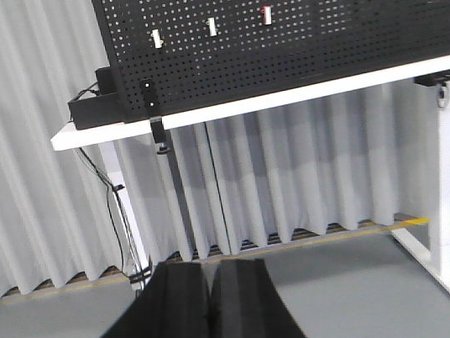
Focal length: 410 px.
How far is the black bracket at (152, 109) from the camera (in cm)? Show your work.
Actual span ≈ 17.9 cm
Edge pixels: (145, 79), (164, 153)
Apparent span = sqrt((164 - 145)^2 + (153 - 79)^2) = 76 px
Depth = focal length * actual span / apparent span = 410 * 17.9 / 76 = 96.6 cm
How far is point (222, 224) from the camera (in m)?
1.85
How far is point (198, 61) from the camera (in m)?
0.97
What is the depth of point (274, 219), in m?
1.91
